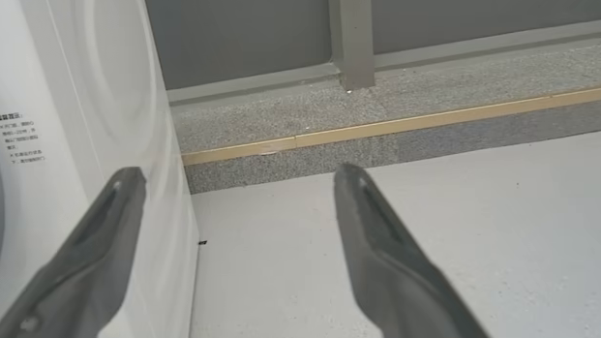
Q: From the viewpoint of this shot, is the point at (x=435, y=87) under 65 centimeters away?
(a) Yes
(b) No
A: (b)
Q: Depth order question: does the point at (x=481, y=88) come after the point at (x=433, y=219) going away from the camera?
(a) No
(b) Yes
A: (b)
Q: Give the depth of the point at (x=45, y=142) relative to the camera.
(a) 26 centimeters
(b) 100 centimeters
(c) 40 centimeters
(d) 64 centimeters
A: (c)
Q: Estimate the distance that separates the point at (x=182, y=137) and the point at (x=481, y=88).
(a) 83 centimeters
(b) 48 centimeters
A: (a)
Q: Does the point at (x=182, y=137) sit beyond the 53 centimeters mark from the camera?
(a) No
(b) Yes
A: (b)
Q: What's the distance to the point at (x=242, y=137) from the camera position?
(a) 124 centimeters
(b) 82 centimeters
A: (a)
